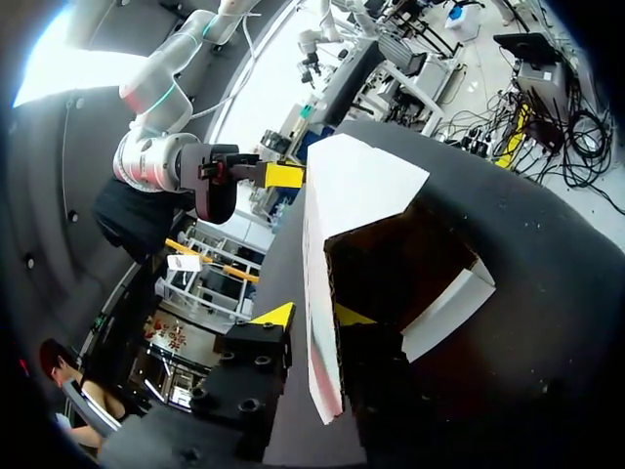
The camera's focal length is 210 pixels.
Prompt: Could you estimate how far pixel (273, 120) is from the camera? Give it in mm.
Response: approximately 4176 millimeters

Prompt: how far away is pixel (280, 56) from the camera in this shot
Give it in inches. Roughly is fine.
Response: approximately 131 inches

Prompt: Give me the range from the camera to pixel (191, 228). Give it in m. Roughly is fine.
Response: approximately 3.76 meters

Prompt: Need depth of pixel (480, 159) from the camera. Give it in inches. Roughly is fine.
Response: approximately 4 inches

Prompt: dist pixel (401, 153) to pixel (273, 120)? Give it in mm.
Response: approximately 4739 millimeters

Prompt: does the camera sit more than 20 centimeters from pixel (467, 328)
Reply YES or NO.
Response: NO

